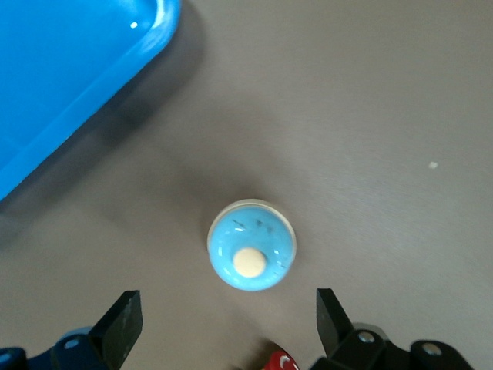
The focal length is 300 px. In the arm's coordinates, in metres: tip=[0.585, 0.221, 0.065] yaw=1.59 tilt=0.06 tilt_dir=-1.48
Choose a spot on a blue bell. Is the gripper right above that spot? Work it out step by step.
Blue bell: at (252, 243)
Going straight down, the gripper lands at: (233, 273)
Gap right in the picture ≈ 0.011 m
Gap up in the picture ≈ 0.021 m
Picture right, in the arm's axes = (cos(yaw), sin(yaw)) = (cos(1.59), sin(1.59)) = (-0.019, 1.000)
Picture up, in the arm's axes = (-sin(yaw), cos(yaw)) = (-1.000, -0.019)
Move = gap right × picture right + gap up × picture up = 0.011 × (-0.019, 1.000) + 0.021 × (-1.000, -0.019) = (-0.021, 0.011) m
Goal = tip + move = (0.585, 0.221) + (-0.021, 0.011) = (0.564, 0.232) m
Length of the move = √((-0.021)² + 0.011²) = 0.024 m
Lined up (within 0.02 m)? 0.024 ≥ 0.02, so no
